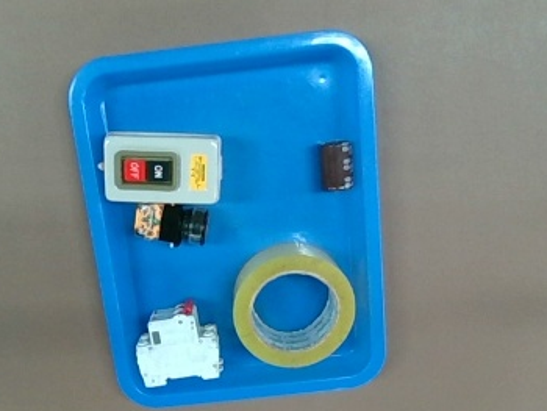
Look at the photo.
Query: Tell me if the tape at (291, 349) would slide into a 6 centimeters opening without touching the sides. Write 1 for yes and 0 for no.
Result: 0
Query: How wide does the blue tray measure (cm)? Answer in a sentence.
Result: The estimated width of the blue tray is 26.2 centimeters.
Query: How far does the tape at (291, 349) lie from the point of view of this shot (cm)? Answer in a sentence.
Result: The tape at (291, 349) sits 57.5 centimeters from the camera.
